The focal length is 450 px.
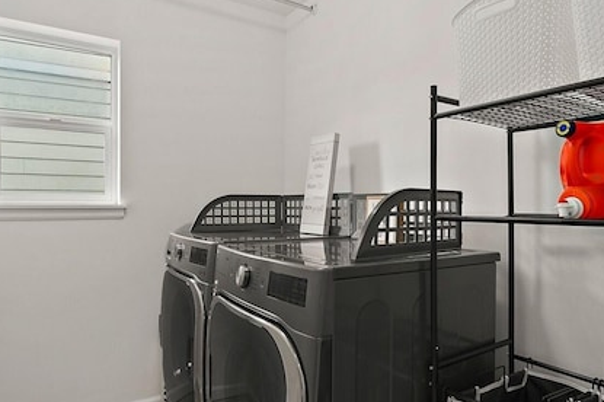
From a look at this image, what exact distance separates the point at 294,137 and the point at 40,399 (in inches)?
82.6

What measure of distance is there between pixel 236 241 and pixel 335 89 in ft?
4.03

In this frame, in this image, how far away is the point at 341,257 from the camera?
55.6 inches

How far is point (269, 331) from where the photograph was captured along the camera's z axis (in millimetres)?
1275

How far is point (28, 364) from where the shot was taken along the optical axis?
2.46m

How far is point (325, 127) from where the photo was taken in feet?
9.14

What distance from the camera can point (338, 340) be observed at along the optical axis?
115cm

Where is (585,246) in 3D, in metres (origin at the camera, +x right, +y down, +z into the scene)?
(0.92, 0.15, 1.40)

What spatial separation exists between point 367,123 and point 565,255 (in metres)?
1.24

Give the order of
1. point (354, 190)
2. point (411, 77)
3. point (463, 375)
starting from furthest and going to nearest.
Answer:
point (354, 190) → point (411, 77) → point (463, 375)

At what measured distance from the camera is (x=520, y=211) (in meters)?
1.59

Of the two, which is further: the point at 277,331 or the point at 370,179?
the point at 370,179

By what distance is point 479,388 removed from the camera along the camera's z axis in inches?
52.7

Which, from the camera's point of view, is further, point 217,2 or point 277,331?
point 217,2

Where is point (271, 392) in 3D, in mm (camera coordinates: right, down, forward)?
(-85, 555, 1303)

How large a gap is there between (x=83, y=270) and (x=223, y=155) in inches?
41.7

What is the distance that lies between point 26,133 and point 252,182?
1.29m

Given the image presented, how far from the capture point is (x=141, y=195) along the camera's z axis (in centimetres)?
274

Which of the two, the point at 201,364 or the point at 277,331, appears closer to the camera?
the point at 277,331

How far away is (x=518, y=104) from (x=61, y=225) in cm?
236

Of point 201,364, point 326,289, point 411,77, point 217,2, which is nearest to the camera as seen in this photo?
point 326,289

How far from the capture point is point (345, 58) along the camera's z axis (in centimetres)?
259

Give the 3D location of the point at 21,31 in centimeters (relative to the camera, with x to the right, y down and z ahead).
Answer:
(-147, -89, 252)
